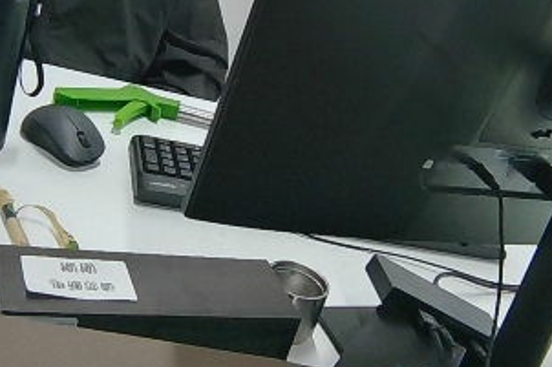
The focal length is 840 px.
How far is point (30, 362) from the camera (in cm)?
47.1
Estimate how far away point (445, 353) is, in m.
0.711
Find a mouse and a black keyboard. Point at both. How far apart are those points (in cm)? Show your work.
Mouse: at (57, 128), depth ~ 92.4 cm
Black keyboard: at (163, 165), depth ~ 93.5 cm
Gap in the image plane ~ 12.2 cm
Depth gap = 93.5 - 92.4 = 1.1 cm
Straight-line distance = sqrt(gap in the image plane**2 + depth gap**2) = sqrt(12.2**2 + 1.1**2) = 12.2 cm
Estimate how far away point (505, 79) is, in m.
0.621
